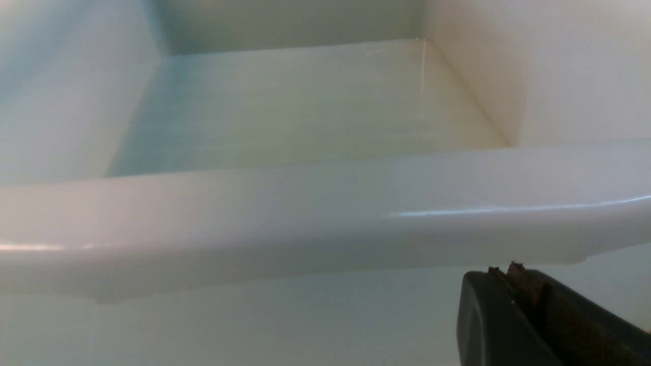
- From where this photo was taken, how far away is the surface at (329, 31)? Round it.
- 22 inches
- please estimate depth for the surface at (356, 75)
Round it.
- 20 inches
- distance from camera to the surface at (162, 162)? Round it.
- 16 inches
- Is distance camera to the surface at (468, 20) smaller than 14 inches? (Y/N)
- N
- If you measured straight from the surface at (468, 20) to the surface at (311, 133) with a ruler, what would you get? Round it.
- 8 inches
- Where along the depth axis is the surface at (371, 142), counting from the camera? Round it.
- 16 inches
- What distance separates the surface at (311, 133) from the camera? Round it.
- 17 inches
